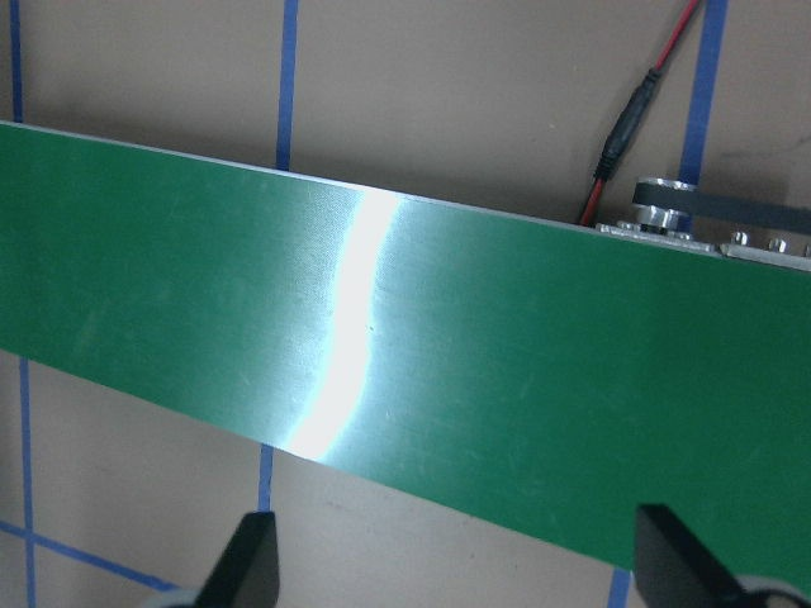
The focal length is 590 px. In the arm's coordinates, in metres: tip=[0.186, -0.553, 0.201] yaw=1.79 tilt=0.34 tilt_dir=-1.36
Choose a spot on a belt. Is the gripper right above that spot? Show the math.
Belt: pixel (480, 381)
Where the gripper would land: (523, 404)
Offset right in the picture ≈ -0.020 m
Offset up in the picture ≈ 0.010 m
Picture right, in the arm's axes = (cos(yaw), sin(yaw)) = (cos(1.79), sin(1.79)) = (-0.217, 0.976)
Picture up, in the arm's axes = (-sin(yaw), cos(yaw)) = (-0.976, -0.217)
Move = offset right × picture right + offset up × picture up = -0.020 × (-0.217, 0.976) + 0.010 × (-0.976, -0.217) = (-0.005, -0.022) m
New position = tip + move = (0.186, -0.553) + (-0.005, -0.022) = (0.181, -0.575) m
Distance to move = √((-0.005)² + (-0.022)²) = 0.023 m
Lined up (within 0.02 m)? 0.023 ≥ 0.02, so no
